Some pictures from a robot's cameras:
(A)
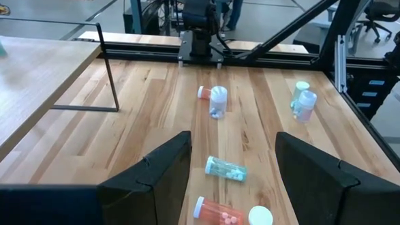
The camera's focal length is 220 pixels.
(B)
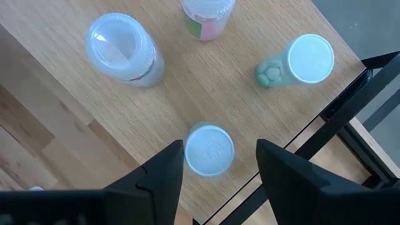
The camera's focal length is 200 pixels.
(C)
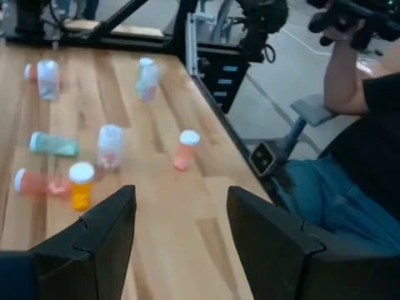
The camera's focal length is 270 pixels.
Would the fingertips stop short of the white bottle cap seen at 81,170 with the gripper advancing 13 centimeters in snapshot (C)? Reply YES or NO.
YES
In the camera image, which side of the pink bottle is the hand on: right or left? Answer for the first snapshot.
right
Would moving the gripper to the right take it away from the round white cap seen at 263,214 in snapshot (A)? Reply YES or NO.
NO
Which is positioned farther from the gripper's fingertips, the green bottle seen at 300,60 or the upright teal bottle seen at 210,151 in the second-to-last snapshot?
green bottle
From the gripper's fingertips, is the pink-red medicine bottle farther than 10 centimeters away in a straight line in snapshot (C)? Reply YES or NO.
YES
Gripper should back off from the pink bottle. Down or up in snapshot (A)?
up
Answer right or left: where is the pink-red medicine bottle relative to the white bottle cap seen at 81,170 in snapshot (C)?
right
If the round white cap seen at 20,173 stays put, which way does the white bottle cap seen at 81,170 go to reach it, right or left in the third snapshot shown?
left
